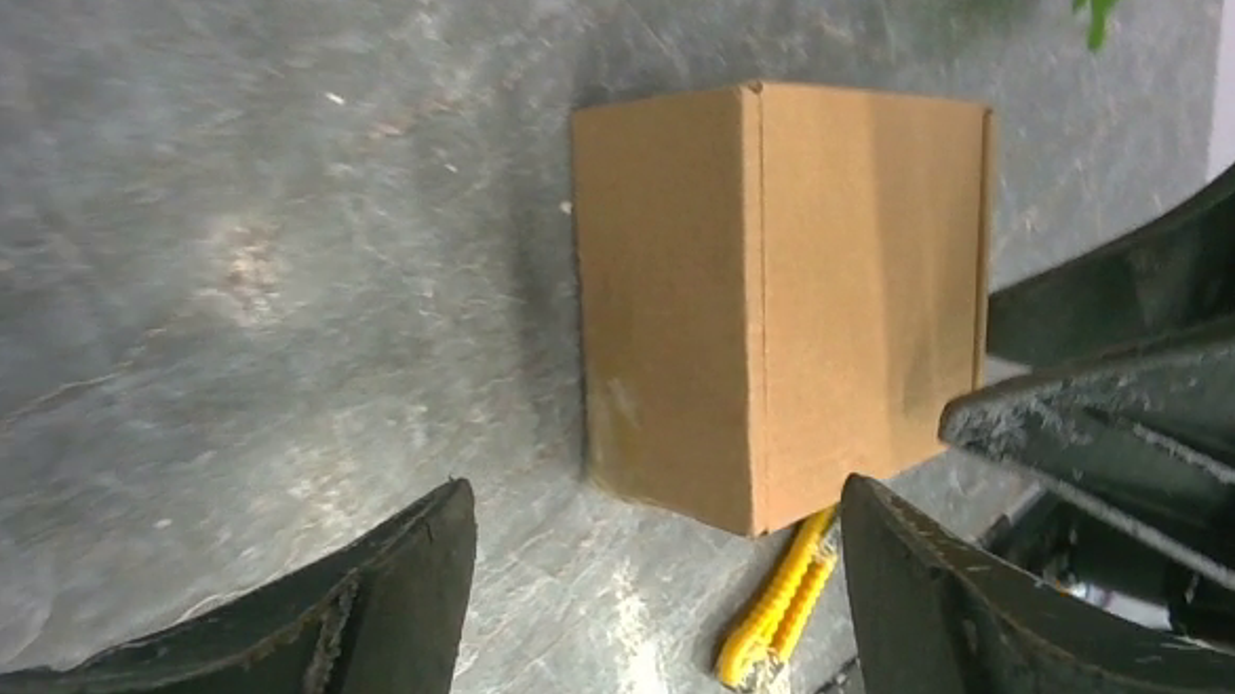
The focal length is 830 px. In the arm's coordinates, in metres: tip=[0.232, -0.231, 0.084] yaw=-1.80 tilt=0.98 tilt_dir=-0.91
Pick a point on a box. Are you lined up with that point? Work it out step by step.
Box: pixel (785, 237)
Where the gripper would land if lowered straight down: (451, 439)
Gap right in the picture ≈ 0.050 m
Gap up in the picture ≈ 0.047 m
Picture right, in the arm's axes = (cos(yaw), sin(yaw)) = (cos(-1.80), sin(-1.80)) = (-0.227, -0.974)
Picture up, in the arm's axes = (-sin(yaw), cos(yaw)) = (0.974, -0.227)
Move = gap right × picture right + gap up × picture up = 0.050 × (-0.227, -0.974) + 0.047 × (0.974, -0.227) = (0.034, -0.059) m
Goal = tip + move = (0.232, -0.231) + (0.034, -0.059) = (0.266, -0.290) m
Length of the move = √(0.034² + (-0.059)²) = 0.068 m
Lined up (within 0.02 m)? 0.068 ≥ 0.02, so no
